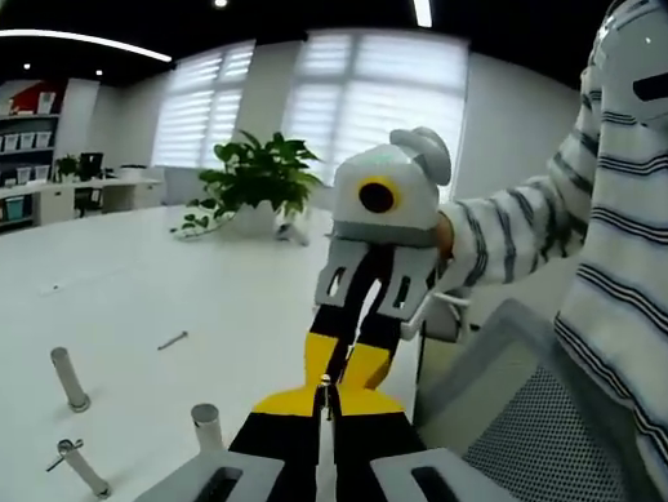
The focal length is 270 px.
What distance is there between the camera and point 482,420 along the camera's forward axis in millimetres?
212

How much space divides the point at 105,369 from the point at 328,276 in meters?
0.272

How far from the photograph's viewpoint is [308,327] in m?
0.415

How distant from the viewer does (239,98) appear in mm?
2812

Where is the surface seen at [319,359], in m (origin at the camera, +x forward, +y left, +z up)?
(0.150, 0.008, -0.063)

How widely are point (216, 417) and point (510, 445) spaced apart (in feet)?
0.780

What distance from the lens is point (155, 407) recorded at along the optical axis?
0.189 m

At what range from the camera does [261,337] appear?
358 mm

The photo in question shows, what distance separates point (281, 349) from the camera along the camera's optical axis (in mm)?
343

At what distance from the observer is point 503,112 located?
1.873 meters

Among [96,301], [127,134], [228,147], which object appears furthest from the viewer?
[127,134]

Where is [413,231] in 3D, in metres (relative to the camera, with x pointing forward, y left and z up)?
(0.180, -0.053, 0.013)

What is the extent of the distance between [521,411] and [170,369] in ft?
1.179

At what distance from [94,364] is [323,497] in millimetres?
278

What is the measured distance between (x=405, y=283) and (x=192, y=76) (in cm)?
441.0

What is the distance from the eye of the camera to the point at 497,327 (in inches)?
9.90

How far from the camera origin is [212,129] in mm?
2998

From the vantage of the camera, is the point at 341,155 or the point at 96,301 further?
the point at 341,155

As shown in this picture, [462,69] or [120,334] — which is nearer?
[120,334]

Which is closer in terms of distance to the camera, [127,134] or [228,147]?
[228,147]

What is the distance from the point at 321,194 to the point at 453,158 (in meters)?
1.276

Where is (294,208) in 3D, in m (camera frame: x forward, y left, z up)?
(1.028, 0.148, 0.163)

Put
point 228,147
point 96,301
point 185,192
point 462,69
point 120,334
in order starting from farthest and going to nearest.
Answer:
point 462,69
point 185,192
point 228,147
point 96,301
point 120,334
